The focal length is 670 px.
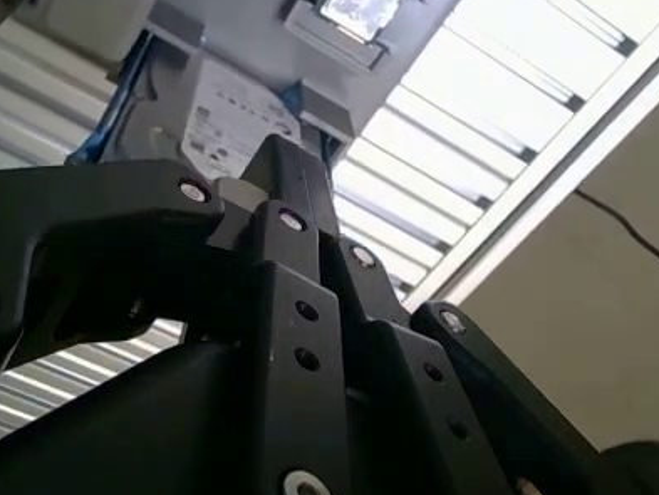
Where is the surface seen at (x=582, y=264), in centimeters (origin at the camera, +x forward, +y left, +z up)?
(151.9, -55.2, -3.3)

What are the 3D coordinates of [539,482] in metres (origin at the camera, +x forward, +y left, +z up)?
(0.099, -0.029, -0.033)

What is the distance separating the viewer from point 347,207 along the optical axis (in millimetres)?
420

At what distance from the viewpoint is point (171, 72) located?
298mm

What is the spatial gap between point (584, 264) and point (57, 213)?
1.551 meters

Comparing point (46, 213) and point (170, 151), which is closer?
point (46, 213)

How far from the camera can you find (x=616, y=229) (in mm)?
1467

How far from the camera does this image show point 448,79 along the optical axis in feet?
1.228

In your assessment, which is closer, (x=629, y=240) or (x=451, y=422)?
(x=451, y=422)

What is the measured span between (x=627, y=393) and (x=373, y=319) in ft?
6.119

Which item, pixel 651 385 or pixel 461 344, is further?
pixel 651 385

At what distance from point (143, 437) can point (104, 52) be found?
0.548 feet

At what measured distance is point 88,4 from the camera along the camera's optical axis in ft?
0.640

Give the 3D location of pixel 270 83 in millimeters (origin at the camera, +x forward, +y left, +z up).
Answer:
(357, 32, 90)

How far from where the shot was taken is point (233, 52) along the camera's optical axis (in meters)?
0.345

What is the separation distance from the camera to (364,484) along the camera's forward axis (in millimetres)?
80

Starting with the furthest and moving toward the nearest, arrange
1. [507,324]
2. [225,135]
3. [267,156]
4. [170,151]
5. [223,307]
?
[507,324], [225,135], [170,151], [267,156], [223,307]

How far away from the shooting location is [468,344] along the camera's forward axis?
11.3 cm

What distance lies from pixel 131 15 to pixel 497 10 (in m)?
0.222

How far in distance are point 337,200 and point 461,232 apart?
3.34 inches

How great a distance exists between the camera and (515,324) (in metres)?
1.615

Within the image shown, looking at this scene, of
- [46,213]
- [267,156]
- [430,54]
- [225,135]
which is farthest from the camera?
[430,54]

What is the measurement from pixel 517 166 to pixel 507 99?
1.83 inches
